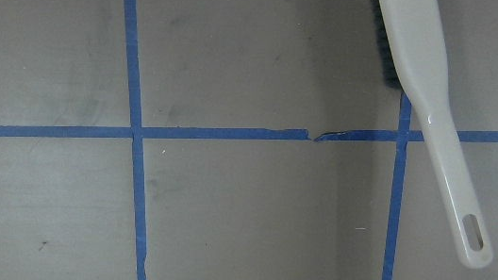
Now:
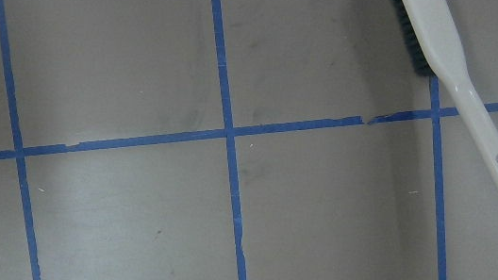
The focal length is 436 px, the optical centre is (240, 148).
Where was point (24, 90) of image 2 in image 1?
out of view
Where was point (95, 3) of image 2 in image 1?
out of view
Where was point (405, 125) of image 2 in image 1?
[361, 147]
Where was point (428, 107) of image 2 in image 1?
[394, 128]
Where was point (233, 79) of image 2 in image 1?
[145, 64]
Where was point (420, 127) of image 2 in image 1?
[380, 152]
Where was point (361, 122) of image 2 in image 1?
[307, 137]
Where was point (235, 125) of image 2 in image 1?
[144, 124]
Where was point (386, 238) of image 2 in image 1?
[320, 277]
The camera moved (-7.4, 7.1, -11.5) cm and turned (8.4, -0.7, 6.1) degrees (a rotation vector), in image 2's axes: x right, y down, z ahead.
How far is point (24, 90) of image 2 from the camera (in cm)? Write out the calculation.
In image 1: out of view, so can't triangulate
Depth by eye ≈ 50.0 cm
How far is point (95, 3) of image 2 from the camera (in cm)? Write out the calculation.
In image 1: out of view, so can't triangulate
Depth by eye ≈ 49.1 cm
